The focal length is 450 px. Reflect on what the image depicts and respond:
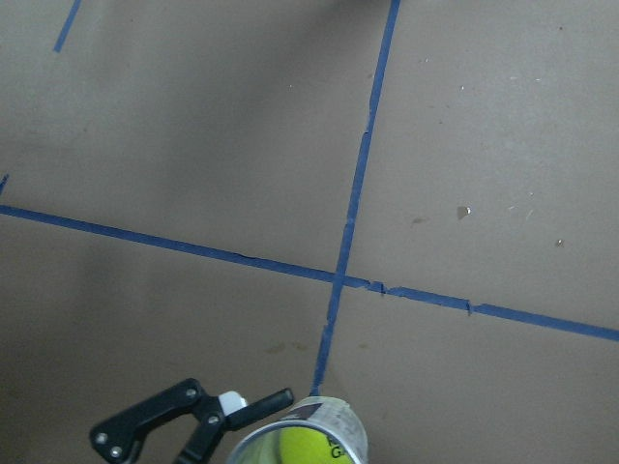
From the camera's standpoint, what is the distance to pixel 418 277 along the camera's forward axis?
43.6 cm

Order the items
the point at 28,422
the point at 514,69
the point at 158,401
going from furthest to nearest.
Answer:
the point at 514,69 → the point at 28,422 → the point at 158,401

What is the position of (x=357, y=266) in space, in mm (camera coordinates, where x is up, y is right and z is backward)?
(-36, 46, -445)

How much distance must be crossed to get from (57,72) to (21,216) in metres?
0.18

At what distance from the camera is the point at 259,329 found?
43.9 centimetres

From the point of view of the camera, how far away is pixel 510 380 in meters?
0.40

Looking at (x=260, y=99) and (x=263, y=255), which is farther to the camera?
(x=260, y=99)

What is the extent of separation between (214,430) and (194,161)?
1.064ft

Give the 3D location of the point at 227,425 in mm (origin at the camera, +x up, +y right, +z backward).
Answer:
(-106, -45, -242)

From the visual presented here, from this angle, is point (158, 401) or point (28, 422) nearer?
point (158, 401)

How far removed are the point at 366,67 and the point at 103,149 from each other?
312 mm

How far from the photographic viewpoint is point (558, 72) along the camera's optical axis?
47.8 cm

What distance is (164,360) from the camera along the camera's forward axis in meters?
0.44

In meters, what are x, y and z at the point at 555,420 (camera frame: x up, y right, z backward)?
(-0.167, 0.215, -0.392)

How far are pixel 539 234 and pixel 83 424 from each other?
479 mm

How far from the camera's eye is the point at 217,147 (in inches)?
19.49

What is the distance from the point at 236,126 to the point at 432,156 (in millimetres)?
216

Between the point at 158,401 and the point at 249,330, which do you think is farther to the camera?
the point at 249,330

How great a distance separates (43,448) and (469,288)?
1.438ft

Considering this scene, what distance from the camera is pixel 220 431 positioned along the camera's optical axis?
23.9 centimetres

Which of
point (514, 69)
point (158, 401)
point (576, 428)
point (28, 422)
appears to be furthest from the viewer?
point (514, 69)

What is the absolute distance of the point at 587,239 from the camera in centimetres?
43.0

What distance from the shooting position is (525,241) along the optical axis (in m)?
0.43
